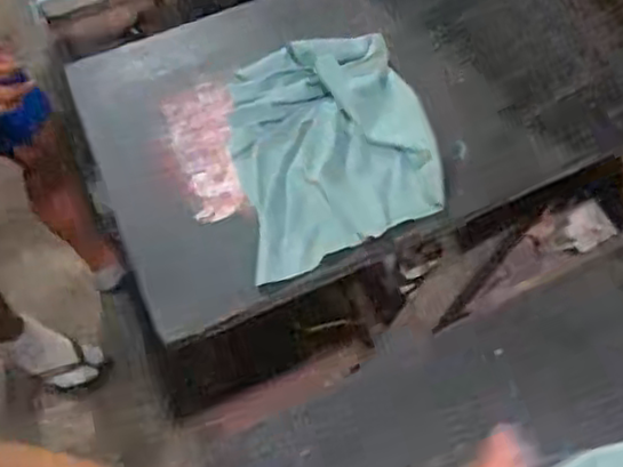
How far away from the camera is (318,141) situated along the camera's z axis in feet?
2.511

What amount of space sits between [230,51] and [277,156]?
0.199 m

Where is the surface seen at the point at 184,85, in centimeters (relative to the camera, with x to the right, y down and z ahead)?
(-14.8, -17.4, 87.2)

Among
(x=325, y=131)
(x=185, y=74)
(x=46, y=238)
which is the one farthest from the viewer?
(x=46, y=238)

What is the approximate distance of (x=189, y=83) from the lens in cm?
85.2

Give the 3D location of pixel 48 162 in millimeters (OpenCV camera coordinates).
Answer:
(-503, -140, 1457)

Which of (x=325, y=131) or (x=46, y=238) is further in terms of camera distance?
(x=46, y=238)

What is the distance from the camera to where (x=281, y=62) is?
2.719 feet

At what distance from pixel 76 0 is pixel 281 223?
48.4cm

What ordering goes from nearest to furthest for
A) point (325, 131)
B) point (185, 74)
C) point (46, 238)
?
point (325, 131) → point (185, 74) → point (46, 238)

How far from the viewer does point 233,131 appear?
800mm

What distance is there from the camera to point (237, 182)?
764 millimetres

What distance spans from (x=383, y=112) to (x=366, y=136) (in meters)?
0.034

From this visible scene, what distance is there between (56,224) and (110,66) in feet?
2.561

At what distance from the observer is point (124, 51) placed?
913mm

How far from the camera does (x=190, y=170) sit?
0.806 meters

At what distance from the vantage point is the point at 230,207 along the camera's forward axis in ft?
2.462

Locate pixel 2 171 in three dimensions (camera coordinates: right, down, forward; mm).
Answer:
(-818, -170, 2023)

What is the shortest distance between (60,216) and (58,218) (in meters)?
0.013

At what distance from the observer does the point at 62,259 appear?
1.909m

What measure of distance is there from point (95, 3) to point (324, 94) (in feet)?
1.299
